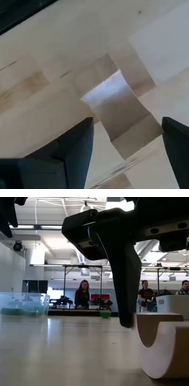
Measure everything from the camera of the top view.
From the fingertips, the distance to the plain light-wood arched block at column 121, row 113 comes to one centimetre.
